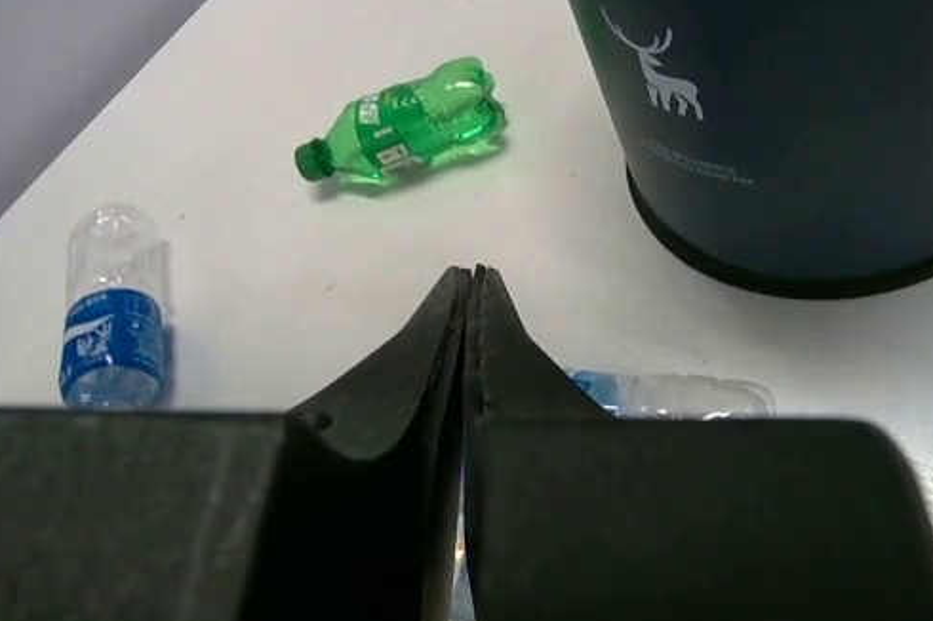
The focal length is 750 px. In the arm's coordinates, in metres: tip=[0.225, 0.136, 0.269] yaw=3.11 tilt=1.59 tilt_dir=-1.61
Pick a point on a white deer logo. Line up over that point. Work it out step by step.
White deer logo: at (667, 88)
Spot straight below the gripper: (699, 588)
Error right in the picture: about 0.038 m (measured in the arm's xy plane; from this camera angle, the point appears left of the landing spot)
Error up in the picture: about 0.157 m
Picture right, in the arm's axes = (cos(yaw), sin(yaw)) = (cos(3.11), sin(3.11)) = (-1.000, 0.032)
Picture up, in the arm's axes = (-sin(yaw), cos(yaw)) = (-0.032, -1.000)
Move = error right * picture right + error up * picture up = 0.038 * (-1.000, 0.032) + 0.157 * (-0.032, -1.000) = (-0.043, -0.156) m
Goal = tip + move = (0.225, 0.136) + (-0.043, -0.156) = (0.182, -0.020) m
Distance to move = sqrt((-0.043)^2 + (-0.156)^2) = 0.162 m
Lined up before the move (within 0.02 m)? 0.162 >= 0.02, so no
